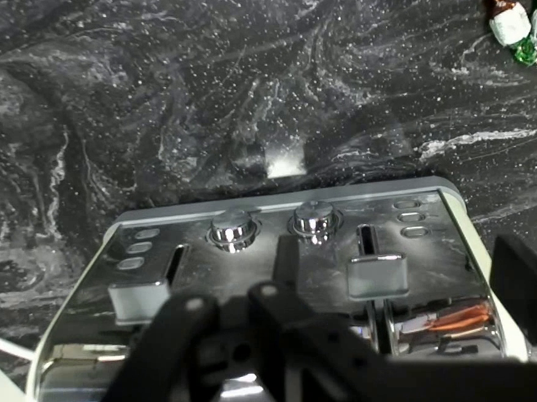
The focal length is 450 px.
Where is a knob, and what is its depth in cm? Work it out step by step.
Pixel: (315, 213)
Endpoints: (293, 217), (335, 217)
Apparent size = 335 − 293 = 42 px
Real size ≈ 2.6 cm
Depth = focal length × real size ÷ apparent size = 450 × 2.6 ÷ 42 = 27.9 cm
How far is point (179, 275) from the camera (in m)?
0.261
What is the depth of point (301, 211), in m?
0.291
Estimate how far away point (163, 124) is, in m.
0.315
